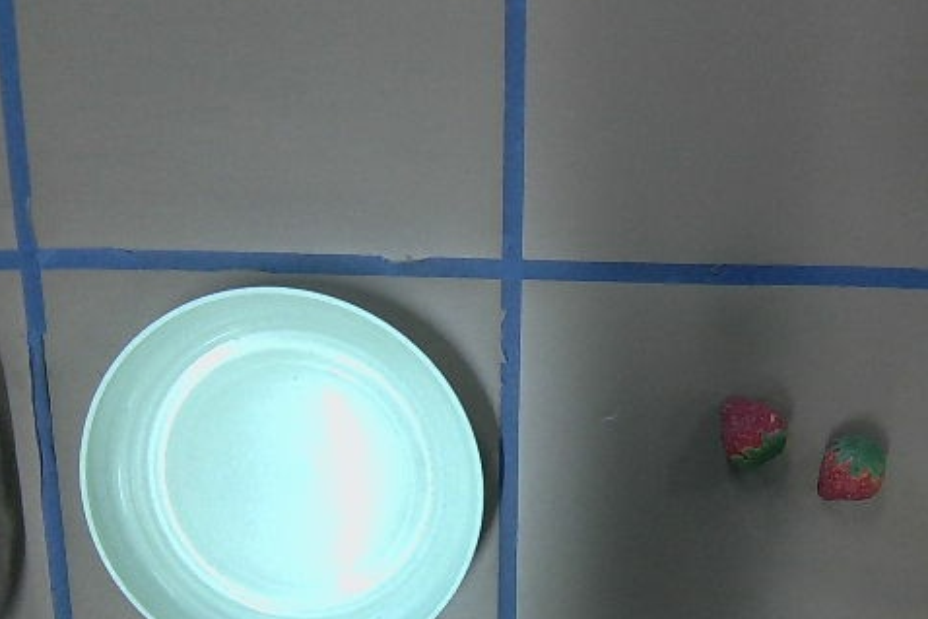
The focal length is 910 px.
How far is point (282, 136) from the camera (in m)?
0.431
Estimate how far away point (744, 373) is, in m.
0.456
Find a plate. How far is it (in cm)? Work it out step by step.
Location: (284, 486)
Edge pixels: (90, 530), (470, 428)
Size in pixels = √((470 - 90)² + (530 - 428)²) = 393 px
True size ≈ 19.8 cm
Depth = focal length × true size / size in pixels = 910 × 19.8 / 393 = 45.8 cm
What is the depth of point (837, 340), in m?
0.452
